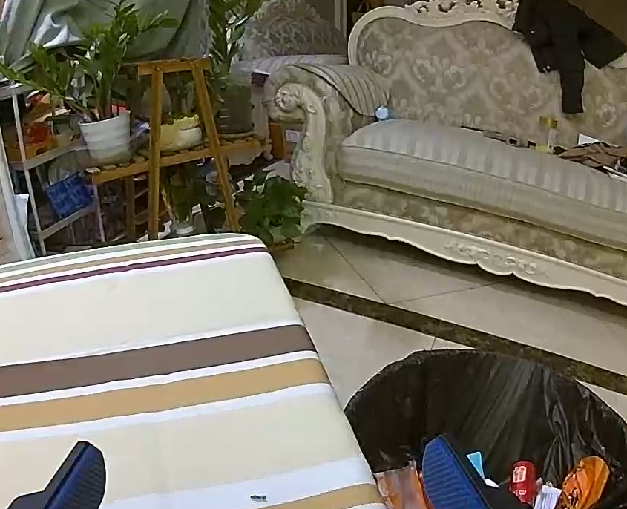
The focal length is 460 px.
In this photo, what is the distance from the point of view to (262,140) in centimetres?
141.9

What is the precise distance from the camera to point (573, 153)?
4.901 ft

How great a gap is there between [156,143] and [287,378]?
1.080 metres

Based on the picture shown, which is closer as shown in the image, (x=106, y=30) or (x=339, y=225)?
(x=106, y=30)

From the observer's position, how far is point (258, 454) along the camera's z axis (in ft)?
0.708

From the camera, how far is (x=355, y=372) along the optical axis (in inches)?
46.67

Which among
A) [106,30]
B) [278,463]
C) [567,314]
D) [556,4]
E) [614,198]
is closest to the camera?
[278,463]

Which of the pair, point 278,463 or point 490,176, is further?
point 490,176

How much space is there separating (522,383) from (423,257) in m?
1.380

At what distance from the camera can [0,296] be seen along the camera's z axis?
34.6 centimetres

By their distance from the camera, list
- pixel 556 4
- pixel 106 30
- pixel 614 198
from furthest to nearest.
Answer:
1. pixel 556 4
2. pixel 614 198
3. pixel 106 30

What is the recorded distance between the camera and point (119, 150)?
118.3 centimetres

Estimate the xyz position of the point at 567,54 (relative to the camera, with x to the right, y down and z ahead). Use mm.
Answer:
(1116, -911, 1633)

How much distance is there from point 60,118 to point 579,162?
1.805 m

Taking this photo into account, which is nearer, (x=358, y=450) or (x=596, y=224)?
(x=358, y=450)

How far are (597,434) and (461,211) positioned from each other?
1256 millimetres

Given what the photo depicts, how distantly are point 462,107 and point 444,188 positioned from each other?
65.1cm

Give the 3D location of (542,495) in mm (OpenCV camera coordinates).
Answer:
(204, 194, 314)

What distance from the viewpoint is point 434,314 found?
1431 millimetres

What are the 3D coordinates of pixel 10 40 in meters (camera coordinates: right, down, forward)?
(-0.816, -0.651, 0.973)

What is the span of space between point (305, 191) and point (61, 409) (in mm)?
1453

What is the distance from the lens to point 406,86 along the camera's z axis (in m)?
2.005

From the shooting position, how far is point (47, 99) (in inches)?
56.23
